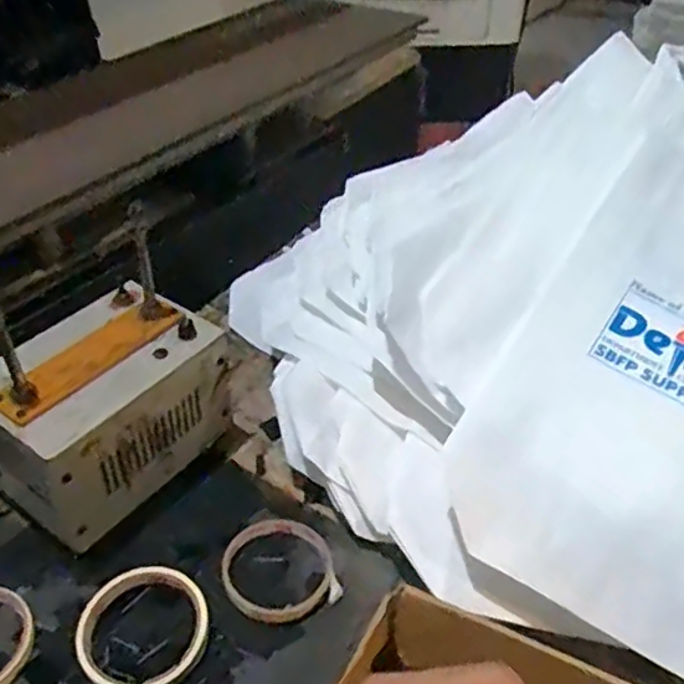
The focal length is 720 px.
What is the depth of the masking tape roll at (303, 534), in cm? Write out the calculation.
Opposite edges: (221, 582), (340, 582)
Real size: about 9.0 cm
Apparent size = 340 - 221 = 119 px
Distance from the camera = focal length * real size / apparent size = 720 * 9.0 / 119 = 54.5 cm
